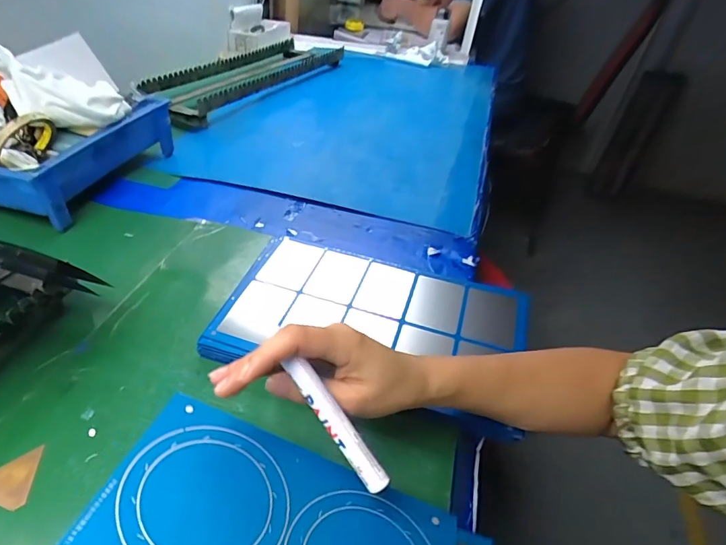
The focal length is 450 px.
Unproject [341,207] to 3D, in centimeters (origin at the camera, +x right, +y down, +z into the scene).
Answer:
(-3.5, -9.1, 66.1)

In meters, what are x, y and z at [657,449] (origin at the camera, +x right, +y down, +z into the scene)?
(0.193, 0.119, 0.313)

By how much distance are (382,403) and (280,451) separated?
78mm

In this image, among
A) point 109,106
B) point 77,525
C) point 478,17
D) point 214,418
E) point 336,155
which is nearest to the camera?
point 77,525

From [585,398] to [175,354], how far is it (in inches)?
14.14

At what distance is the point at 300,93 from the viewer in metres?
1.021

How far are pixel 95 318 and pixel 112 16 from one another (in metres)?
1.170

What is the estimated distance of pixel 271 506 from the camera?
0.260 m

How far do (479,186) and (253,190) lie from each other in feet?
1.198

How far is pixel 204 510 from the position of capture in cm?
24.3

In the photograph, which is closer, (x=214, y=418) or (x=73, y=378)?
(x=214, y=418)

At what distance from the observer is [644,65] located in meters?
2.398

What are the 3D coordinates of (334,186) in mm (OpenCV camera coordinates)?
(-47, -128, 702)

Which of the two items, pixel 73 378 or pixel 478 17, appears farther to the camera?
pixel 478 17

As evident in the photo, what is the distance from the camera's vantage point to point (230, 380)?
10.65 inches

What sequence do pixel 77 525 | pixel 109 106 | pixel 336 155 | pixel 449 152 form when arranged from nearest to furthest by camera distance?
pixel 77 525, pixel 109 106, pixel 336 155, pixel 449 152

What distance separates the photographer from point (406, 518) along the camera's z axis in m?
0.288

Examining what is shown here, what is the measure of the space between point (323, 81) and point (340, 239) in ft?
2.245

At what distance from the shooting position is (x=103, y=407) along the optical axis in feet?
1.155

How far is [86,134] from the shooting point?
0.603 m

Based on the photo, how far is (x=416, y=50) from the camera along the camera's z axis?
1402 mm

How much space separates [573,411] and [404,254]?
293 mm
